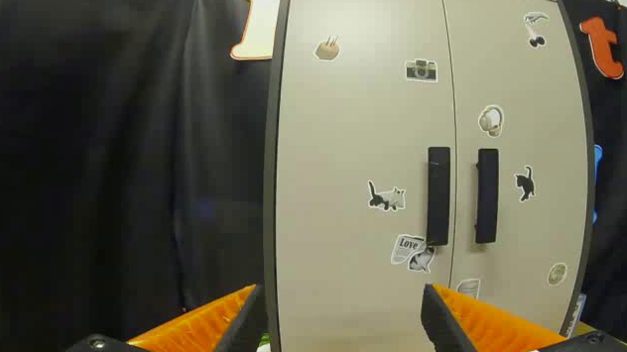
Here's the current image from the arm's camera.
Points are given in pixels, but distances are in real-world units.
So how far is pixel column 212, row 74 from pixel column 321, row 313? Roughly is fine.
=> about 77 centimetres
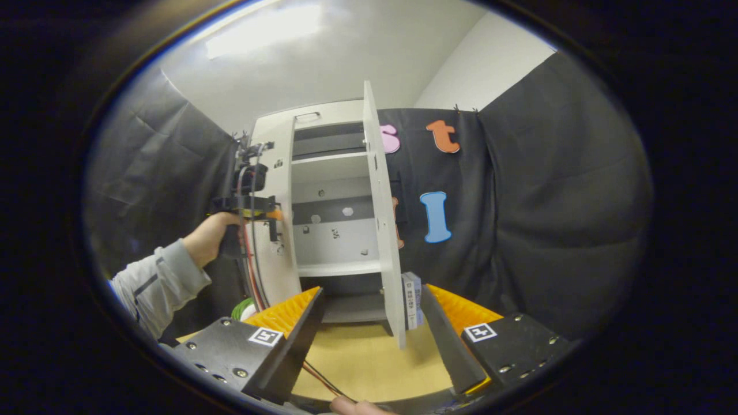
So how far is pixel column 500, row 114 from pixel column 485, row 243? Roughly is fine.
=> about 88 centimetres
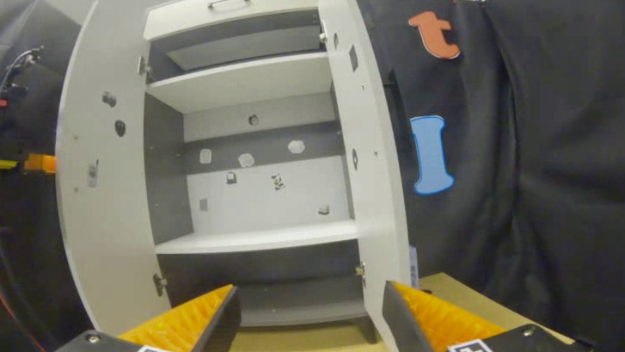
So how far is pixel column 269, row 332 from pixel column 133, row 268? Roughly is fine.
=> about 42 centimetres
